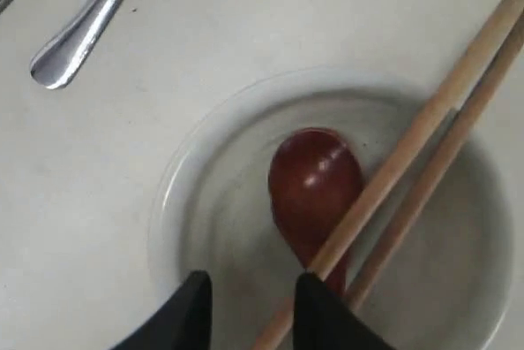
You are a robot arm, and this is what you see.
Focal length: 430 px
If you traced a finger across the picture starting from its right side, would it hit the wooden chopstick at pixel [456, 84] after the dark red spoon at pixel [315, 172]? no
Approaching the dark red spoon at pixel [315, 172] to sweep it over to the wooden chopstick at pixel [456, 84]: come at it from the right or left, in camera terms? left
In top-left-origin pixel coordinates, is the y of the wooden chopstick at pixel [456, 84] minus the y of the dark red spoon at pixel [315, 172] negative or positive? negative
